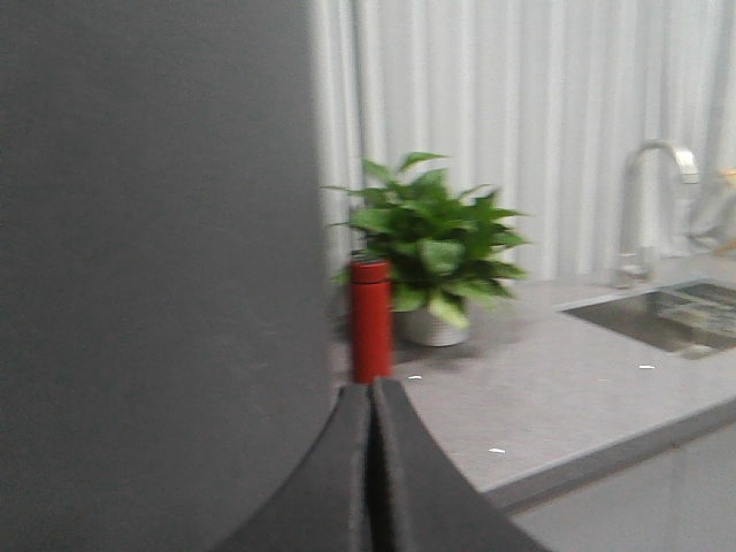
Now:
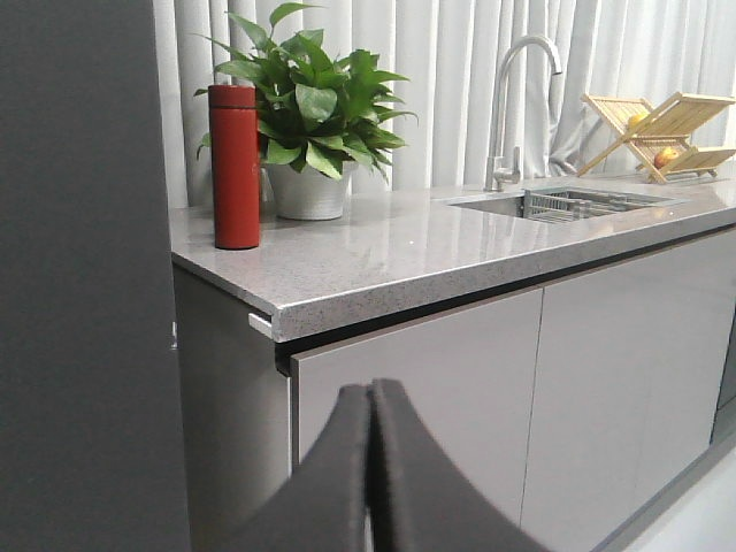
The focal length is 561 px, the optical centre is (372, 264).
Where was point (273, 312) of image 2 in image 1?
hidden
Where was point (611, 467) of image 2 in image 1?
out of view
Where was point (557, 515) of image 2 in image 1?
out of view
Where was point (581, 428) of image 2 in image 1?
out of view
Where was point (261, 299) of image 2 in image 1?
hidden
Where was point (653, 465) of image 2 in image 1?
out of view
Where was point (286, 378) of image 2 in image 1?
out of view
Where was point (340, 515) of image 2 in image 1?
on the gripper
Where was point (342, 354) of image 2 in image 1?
hidden
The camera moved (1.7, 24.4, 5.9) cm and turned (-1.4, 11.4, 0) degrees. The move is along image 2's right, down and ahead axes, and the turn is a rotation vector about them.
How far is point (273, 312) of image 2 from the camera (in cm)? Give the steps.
Match in image 1: hidden, so can't triangulate
Estimated depth ~ 65.5 cm
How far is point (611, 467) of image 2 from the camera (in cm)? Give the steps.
Match in image 1: out of view, so can't triangulate
Estimated depth ~ 130.3 cm
